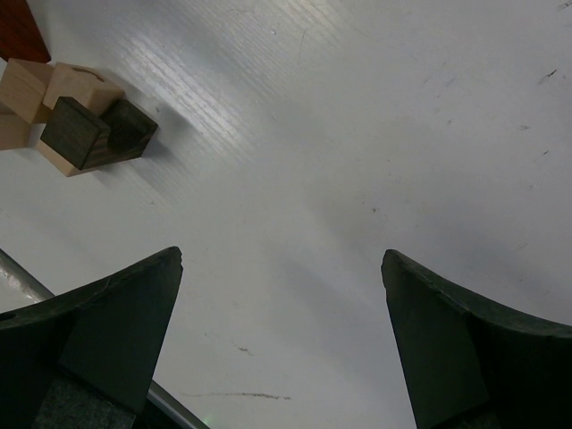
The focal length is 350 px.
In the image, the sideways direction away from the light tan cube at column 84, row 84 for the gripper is right.
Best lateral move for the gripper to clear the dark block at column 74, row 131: right.
